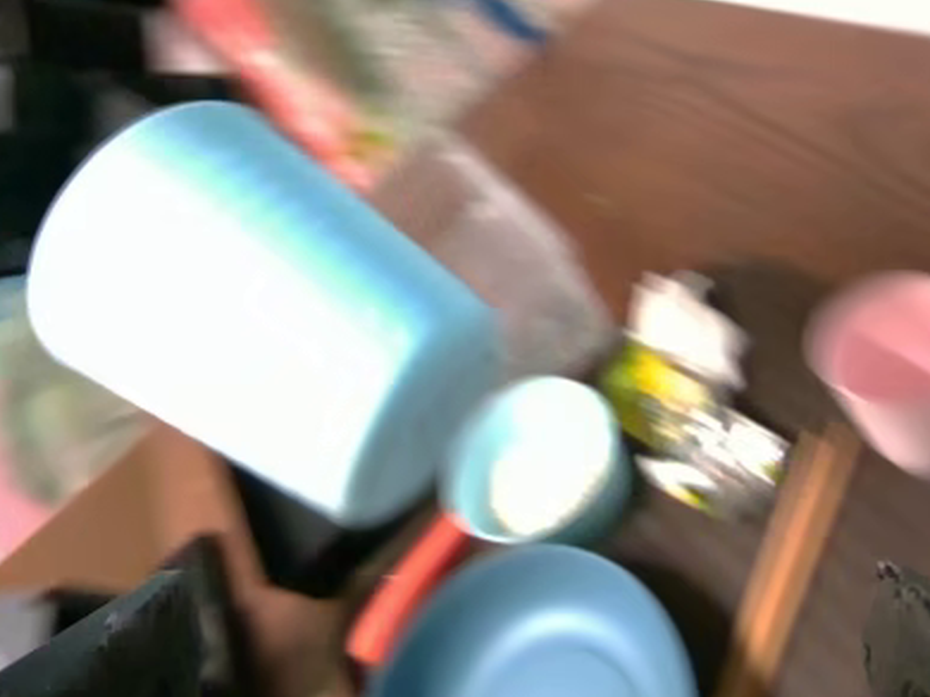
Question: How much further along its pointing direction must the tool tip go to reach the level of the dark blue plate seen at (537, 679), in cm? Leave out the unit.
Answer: 26.3

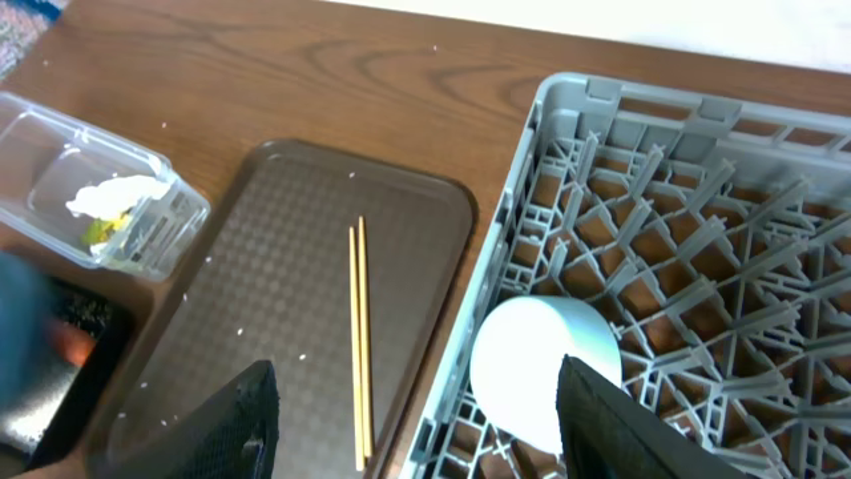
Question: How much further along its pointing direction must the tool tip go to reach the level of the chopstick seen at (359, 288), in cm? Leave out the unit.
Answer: 32.0

